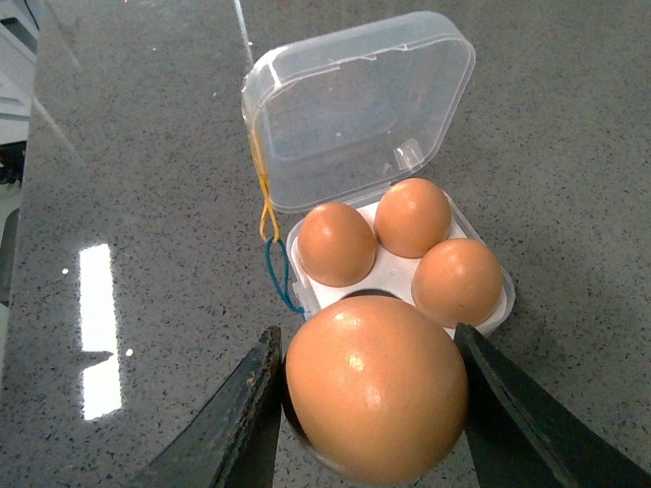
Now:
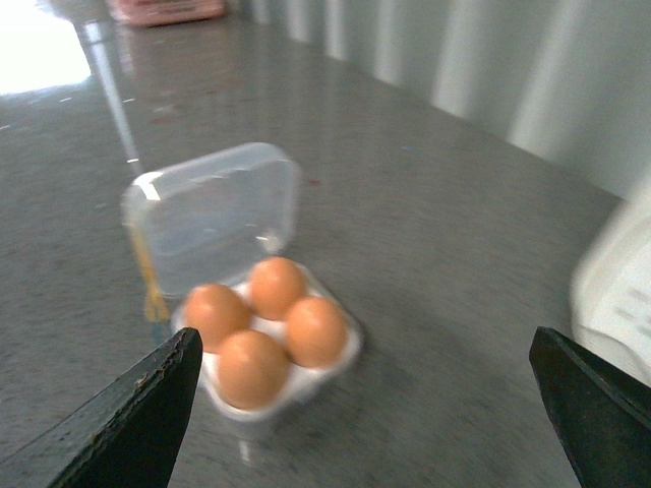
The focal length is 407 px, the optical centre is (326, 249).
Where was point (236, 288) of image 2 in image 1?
[361, 210]
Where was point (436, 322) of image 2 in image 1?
[610, 287]
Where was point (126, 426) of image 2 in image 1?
on the gripper
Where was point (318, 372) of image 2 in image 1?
hidden
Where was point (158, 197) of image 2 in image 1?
[283, 84]
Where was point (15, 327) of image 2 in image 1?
[129, 220]
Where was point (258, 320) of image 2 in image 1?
[386, 254]
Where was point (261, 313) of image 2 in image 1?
[391, 246]
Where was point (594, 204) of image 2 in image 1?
out of view
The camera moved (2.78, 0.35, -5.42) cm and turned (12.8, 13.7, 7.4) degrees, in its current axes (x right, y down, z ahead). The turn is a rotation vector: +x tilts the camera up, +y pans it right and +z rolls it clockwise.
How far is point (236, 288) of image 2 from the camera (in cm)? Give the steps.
Match in image 1: (361, 210)
Lens distortion: small
Corrected for the turn = (361, 210) rotated by (-12.8, -13.7, -7.4) degrees = (263, 304)
Disparity in x = 263 - 236 = 27 px
Pixels from centre = 263 - 326 = -63 px
Depth = (focal length * move right - pixels from centre * move ahead) / disparity = (407 * 2.78 - (-63) * (-5.42)) / 27 = (1131.46 - 341.46) / 27 = 790 / 27 = 29.3 cm
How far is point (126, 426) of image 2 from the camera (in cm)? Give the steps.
Match in image 1: it moves with the camera, so can't triangulate
Depth by eye ≈ 7.1 cm
